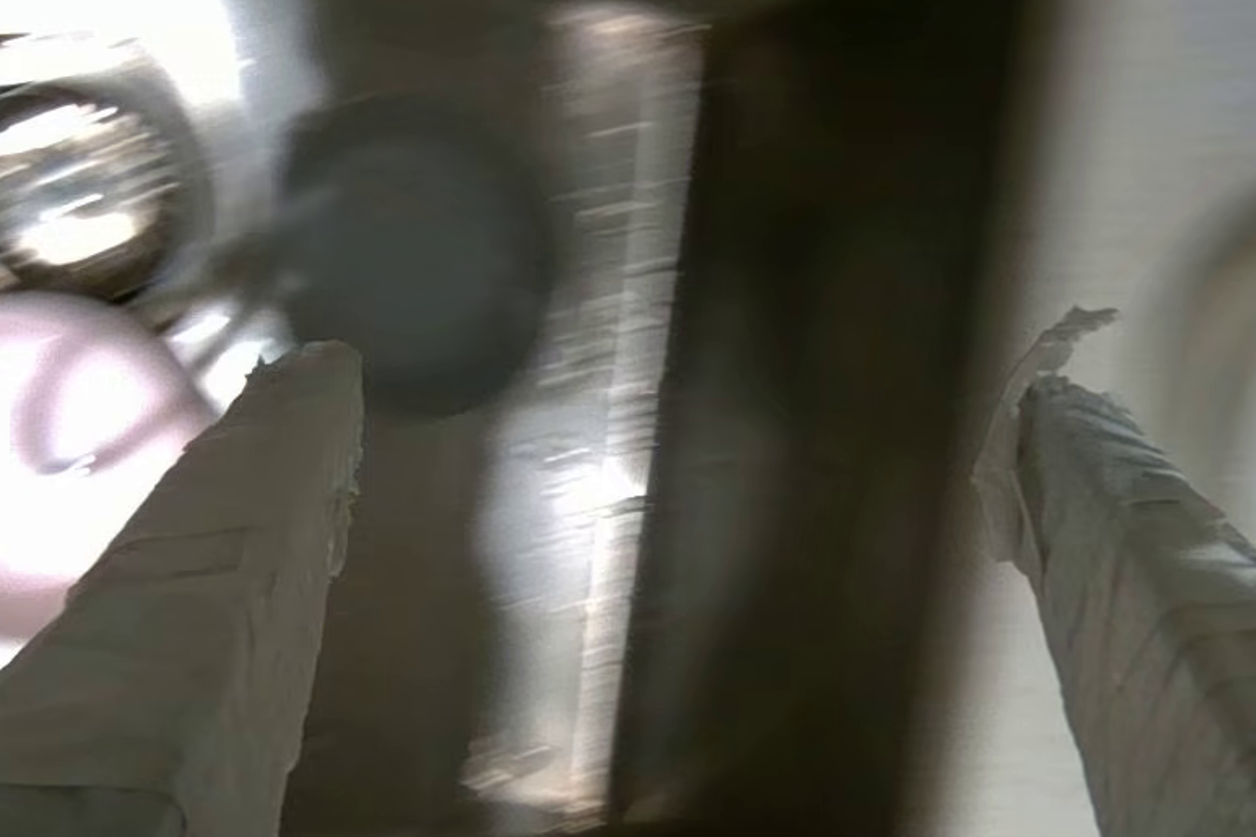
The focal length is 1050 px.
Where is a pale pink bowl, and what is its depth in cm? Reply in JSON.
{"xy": [5, 454], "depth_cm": 37.2}
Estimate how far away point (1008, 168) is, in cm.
28.2
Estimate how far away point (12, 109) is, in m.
0.359
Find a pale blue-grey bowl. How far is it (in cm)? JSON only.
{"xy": [411, 251], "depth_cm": 40.8}
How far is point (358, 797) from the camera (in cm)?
44.3
